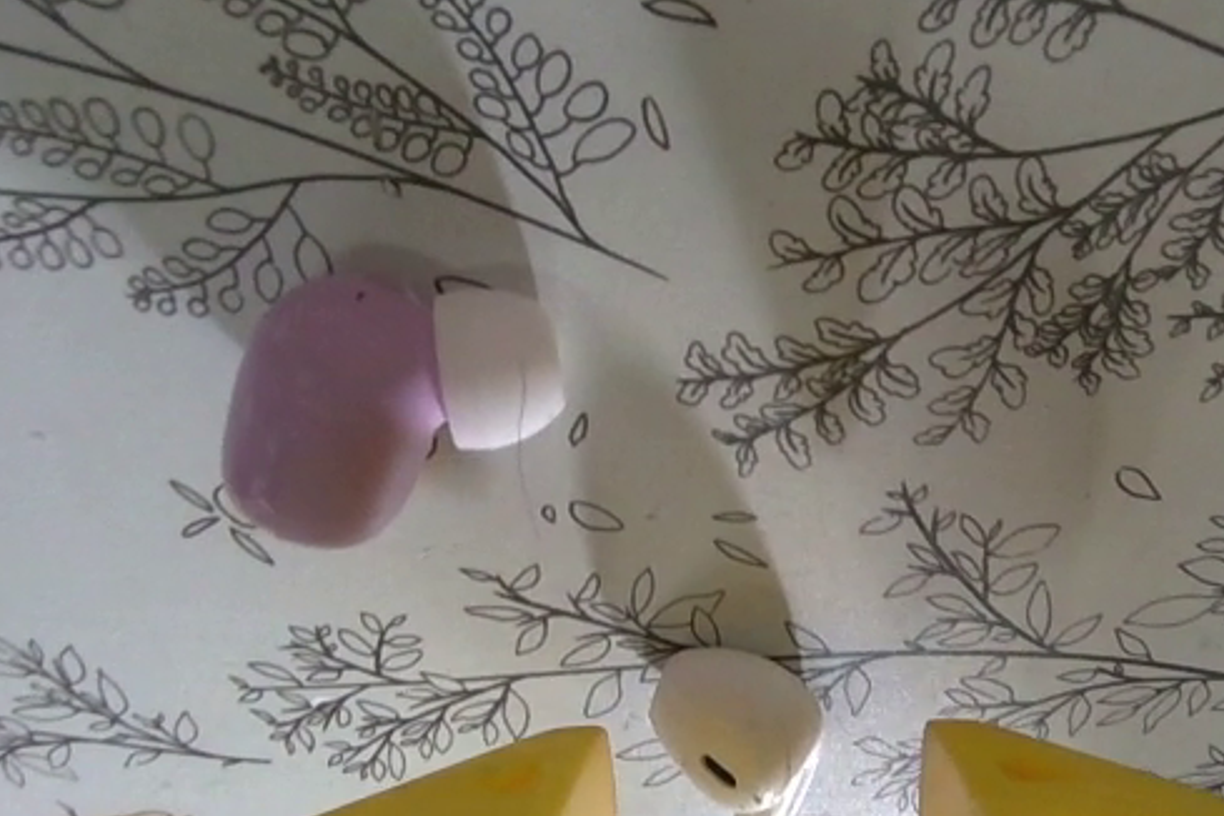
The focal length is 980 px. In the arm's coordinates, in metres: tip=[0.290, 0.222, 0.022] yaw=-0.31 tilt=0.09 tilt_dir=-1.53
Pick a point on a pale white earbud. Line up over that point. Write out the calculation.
Pale white earbud: pixel (737, 717)
Going straight down, the gripper lands at: (769, 749)
Error right in the picture ≈ -0.003 m
Error up in the picture ≈ 0.003 m
Picture right, in the arm's axes = (cos(yaw), sin(yaw)) = (cos(-0.31), sin(-0.31)) = (0.952, -0.305)
Picture up, in the arm's axes = (-sin(yaw), cos(yaw)) = (0.305, 0.952)
Move = error right * picture right + error up * picture up = -0.003 * (0.952, -0.305) + 0.003 * (0.305, 0.952) = (-0.002, 0.004) m
New position = tip + move = (0.290, 0.222) + (-0.002, 0.004) = (0.288, 0.226) m
Distance to move = sqrt((-0.002)^2 + 0.004^2) = 0.004 m
Lined up to begin with (within 0.02 m)? 0.004 < 0.02, so yes
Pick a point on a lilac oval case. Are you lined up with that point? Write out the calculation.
Lilac oval case: pixel (336, 411)
Going straight down, the gripper lands at: (769, 749)
Error right in the picture ≈ -0.030 m
Error up in the picture ≈ 0.043 m
Picture right, in the arm's axes = (cos(yaw), sin(yaw)) = (cos(-0.31), sin(-0.31)) = (0.952, -0.305)
Picture up, in the arm's axes = (-sin(yaw), cos(yaw)) = (0.305, 0.952)
Move = error right * picture right + error up * picture up = -0.030 * (0.952, -0.305) + 0.043 * (0.305, 0.952) = (-0.015, 0.050) m
New position = tip + move = (0.290, 0.222) + (-0.015, 0.050) = (0.275, 0.272) m
Distance to move = sqrt((-0.015)^2 + 0.050^2) = 0.052 m
Lined up (within 0.02 m)? 0.052 >= 0.02, so no
